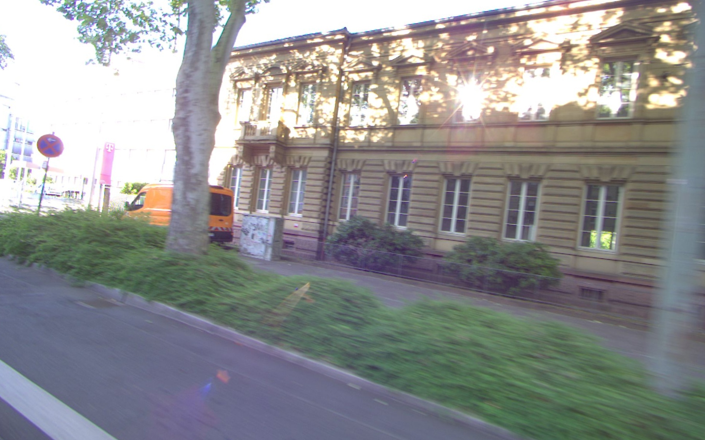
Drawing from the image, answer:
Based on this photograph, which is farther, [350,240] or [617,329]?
[350,240]

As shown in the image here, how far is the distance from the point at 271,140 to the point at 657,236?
15.5 m

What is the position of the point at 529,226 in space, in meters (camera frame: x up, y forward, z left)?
(-0.25, 14.26, -6.60)

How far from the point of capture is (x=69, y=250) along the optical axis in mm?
7386

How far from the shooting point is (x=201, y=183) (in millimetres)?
6807

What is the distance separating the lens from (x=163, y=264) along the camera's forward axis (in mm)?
6201

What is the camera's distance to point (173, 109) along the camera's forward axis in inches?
274

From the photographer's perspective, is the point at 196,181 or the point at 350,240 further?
the point at 350,240

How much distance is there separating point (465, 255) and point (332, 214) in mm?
7204

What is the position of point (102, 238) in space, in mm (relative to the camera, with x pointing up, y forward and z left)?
(-346, 7595, 4962)

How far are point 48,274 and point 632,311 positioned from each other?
51.4 ft

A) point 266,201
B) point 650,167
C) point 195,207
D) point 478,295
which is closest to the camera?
point 195,207

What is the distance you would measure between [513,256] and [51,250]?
11.4m

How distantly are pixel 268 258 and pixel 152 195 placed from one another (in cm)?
556

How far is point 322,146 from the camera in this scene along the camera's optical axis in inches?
708

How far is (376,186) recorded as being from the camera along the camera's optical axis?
17039mm

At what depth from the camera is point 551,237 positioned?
13522mm

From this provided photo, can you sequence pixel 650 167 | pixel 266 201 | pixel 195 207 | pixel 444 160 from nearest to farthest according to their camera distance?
pixel 195 207
pixel 650 167
pixel 444 160
pixel 266 201

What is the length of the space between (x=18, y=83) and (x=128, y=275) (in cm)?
3138

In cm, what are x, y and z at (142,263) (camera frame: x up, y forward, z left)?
(-71, 640, 353)

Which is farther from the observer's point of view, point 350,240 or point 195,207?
point 350,240

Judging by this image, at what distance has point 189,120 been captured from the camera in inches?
271

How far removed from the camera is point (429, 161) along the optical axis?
1597 cm
